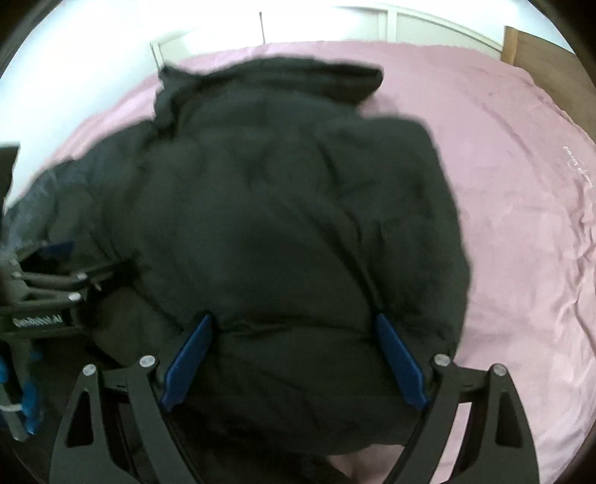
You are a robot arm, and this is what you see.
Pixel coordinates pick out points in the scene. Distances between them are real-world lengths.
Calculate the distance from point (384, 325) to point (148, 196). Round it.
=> around 0.15 m
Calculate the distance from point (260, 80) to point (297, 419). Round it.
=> around 0.30 m
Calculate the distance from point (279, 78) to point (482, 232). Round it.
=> around 0.26 m
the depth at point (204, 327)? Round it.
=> around 0.09 m
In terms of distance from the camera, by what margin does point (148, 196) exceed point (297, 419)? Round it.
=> around 0.05 m
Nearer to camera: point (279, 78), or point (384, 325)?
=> point (384, 325)
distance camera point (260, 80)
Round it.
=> around 0.21 m
